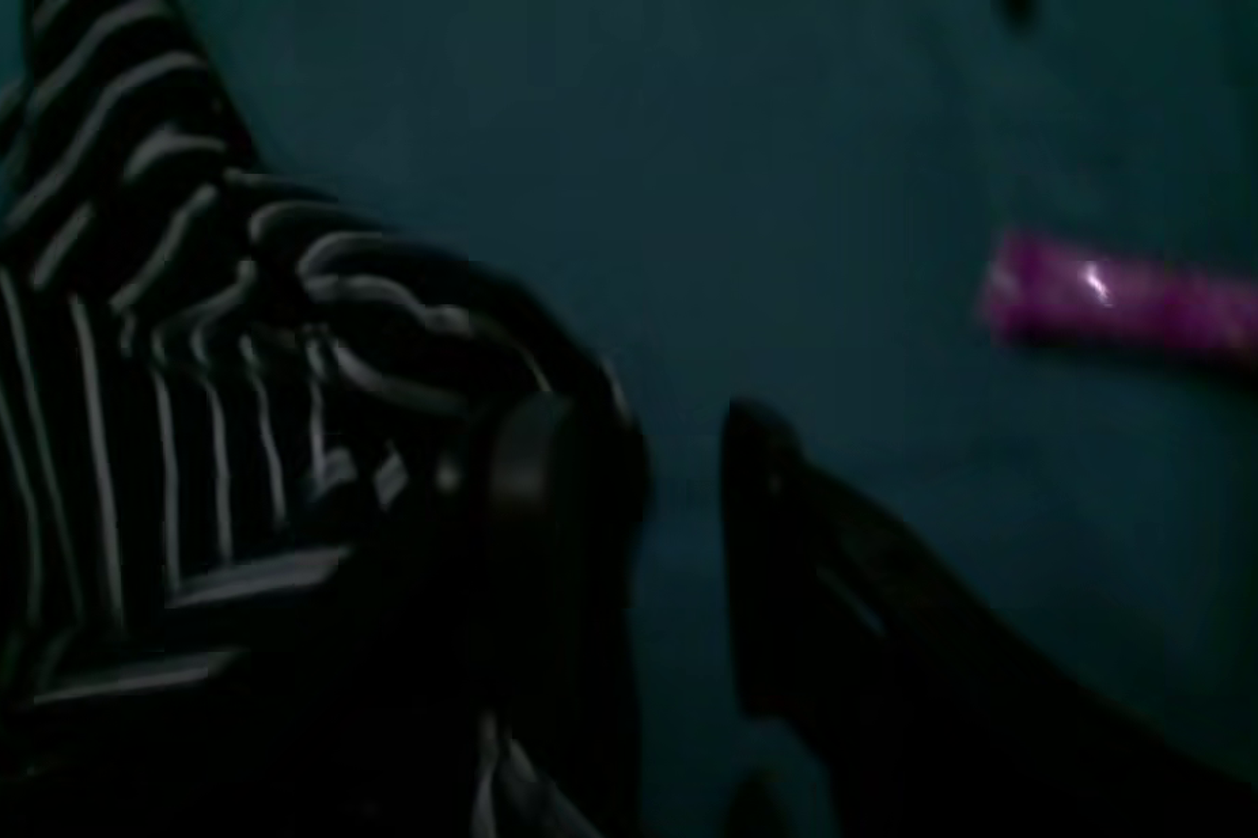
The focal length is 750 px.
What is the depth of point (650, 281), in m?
0.226
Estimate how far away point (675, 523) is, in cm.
21.8
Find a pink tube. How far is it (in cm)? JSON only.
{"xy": [1186, 315], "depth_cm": 18.1}
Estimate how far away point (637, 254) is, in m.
0.227
